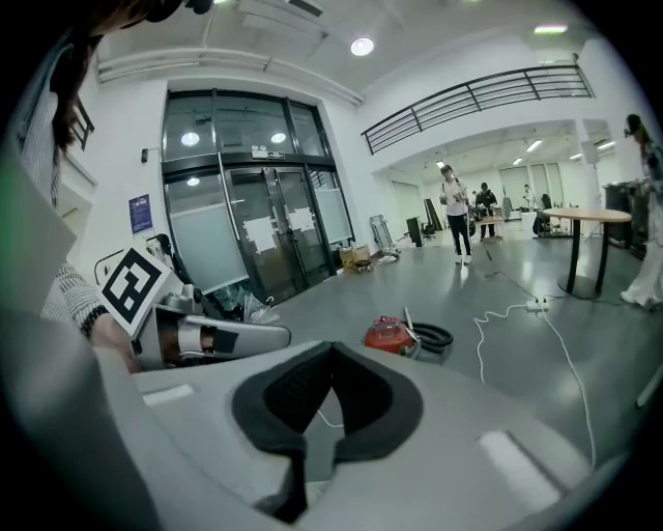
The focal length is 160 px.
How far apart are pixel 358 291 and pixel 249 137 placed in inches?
135.79

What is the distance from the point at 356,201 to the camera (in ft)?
12.01

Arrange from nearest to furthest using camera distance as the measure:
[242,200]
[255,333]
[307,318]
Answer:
1. [255,333]
2. [307,318]
3. [242,200]

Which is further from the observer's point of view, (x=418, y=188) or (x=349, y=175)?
(x=418, y=188)

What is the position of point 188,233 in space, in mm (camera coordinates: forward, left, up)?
(1787, 2101, 449)

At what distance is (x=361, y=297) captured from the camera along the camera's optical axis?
2.12 m

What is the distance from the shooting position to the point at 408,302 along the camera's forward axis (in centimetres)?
163.5

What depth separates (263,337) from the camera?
126 mm

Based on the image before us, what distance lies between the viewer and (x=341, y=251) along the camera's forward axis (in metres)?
3.44

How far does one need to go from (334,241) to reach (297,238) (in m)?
0.95

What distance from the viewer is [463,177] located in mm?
5503

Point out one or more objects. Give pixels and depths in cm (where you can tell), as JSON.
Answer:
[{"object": "vacuum", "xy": [392, 336], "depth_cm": 65.4}, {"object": "table", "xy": [585, 217]}]

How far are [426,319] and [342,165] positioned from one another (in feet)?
12.08

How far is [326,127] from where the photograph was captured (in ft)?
10.79

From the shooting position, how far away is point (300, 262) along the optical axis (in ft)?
9.65

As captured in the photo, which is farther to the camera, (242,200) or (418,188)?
(418,188)

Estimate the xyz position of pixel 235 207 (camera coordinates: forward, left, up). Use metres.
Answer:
(2.202, 1.545, 0.909)

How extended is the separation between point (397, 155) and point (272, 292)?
4.52 meters
